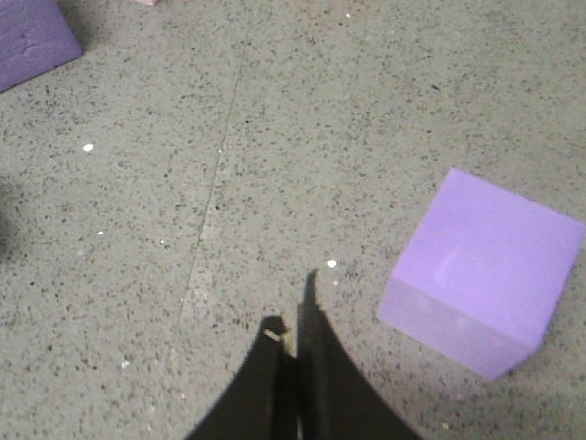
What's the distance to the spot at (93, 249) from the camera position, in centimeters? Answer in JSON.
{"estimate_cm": 29.7}

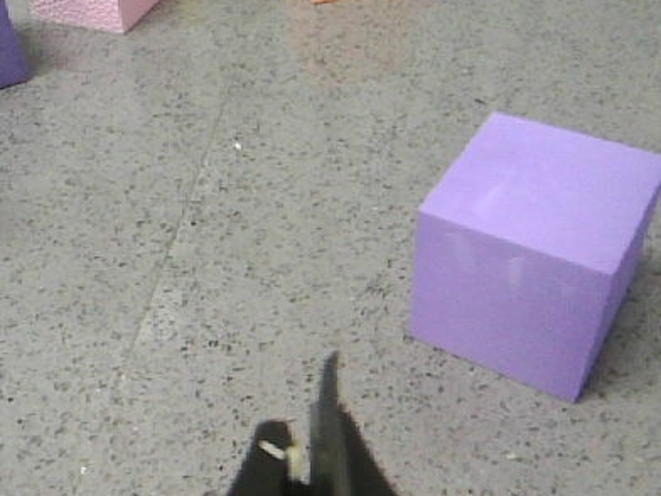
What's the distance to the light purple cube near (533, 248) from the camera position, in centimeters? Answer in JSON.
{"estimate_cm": 24.1}

